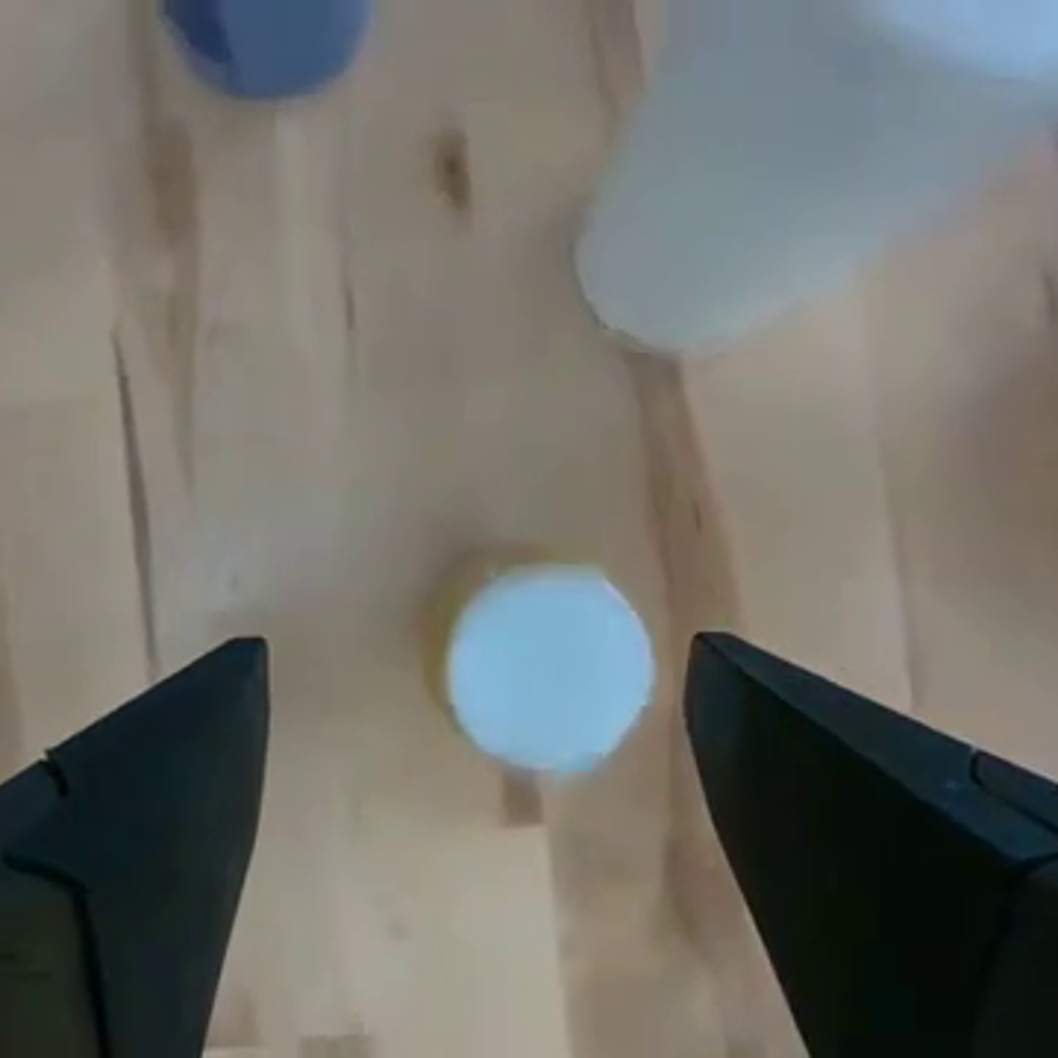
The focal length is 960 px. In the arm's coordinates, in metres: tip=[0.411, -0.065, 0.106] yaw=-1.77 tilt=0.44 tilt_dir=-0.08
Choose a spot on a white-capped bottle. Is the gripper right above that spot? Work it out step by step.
White-capped bottle: pixel (548, 668)
Spot straight below the gripper: (499, 675)
Offset right in the picture ≈ 0.007 m
Offset up in the picture ≈ 0.001 m
Picture right, in the arm's axes = (cos(yaw), sin(yaw)) = (cos(-1.77), sin(-1.77)) = (-0.198, -0.980)
Picture up, in the arm's axes = (-sin(yaw), cos(yaw)) = (0.980, -0.198)
Move = offset right · picture right + offset up · picture up = 0.007 · (-0.198, -0.980) + 0.001 · (0.980, -0.198) = (0.000, -0.007) m
Target = tip + move = (0.411, -0.065) + (0.000, -0.007) = (0.411, -0.072) m
Distance to move = √(0.000² + (-0.007)²) = 0.007 m
Lined up (within 0.02 m)? 0.007 < 0.02, so yes
